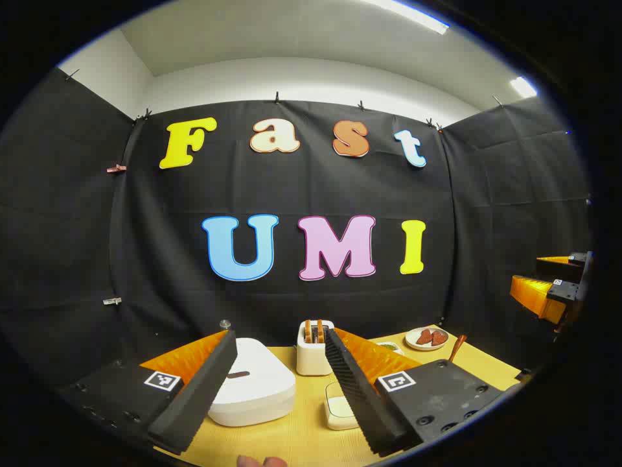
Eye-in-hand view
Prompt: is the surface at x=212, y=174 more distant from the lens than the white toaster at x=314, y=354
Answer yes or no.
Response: yes

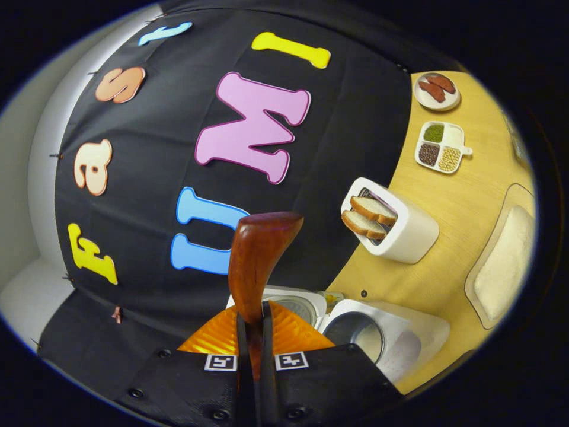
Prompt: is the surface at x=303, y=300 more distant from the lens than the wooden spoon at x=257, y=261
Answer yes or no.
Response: yes

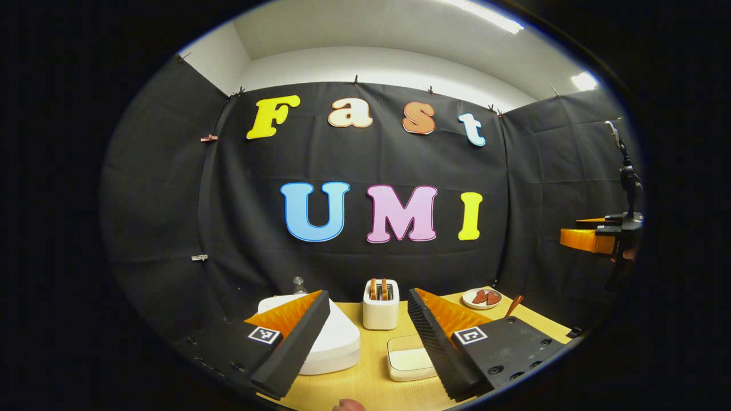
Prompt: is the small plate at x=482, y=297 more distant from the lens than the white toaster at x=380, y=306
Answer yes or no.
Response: yes

